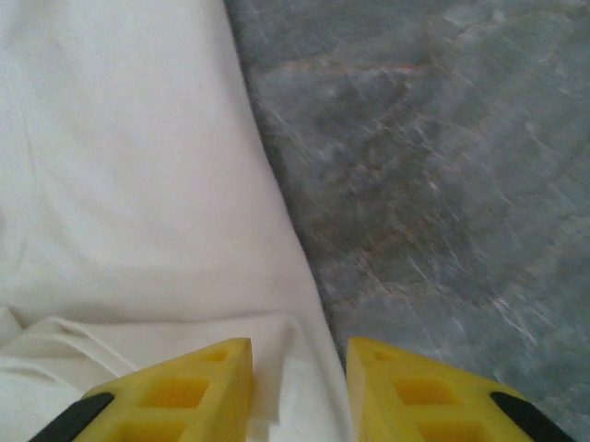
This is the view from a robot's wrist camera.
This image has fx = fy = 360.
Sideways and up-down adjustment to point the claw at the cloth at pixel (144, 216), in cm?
Left 5.2 cm, up 2.0 cm.
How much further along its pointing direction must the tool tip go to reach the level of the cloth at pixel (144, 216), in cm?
3.9 cm.
